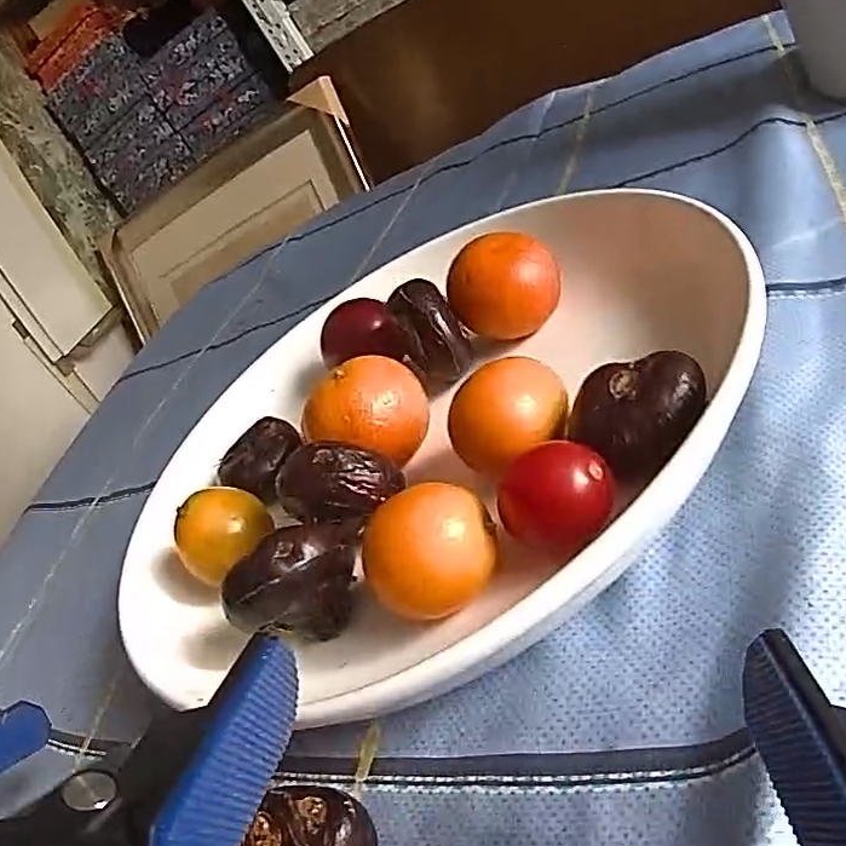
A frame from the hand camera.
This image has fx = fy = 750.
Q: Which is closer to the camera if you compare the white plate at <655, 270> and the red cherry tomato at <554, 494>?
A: The red cherry tomato is closest.
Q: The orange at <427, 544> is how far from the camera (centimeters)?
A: The camera is 18.8 cm from the orange at <427, 544>.
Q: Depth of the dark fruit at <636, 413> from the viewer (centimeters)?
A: Around 19.8 cm.
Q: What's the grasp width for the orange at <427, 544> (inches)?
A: Probably around 1.4 in.
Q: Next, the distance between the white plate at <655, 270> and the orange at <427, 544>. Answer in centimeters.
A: ~14.8 cm
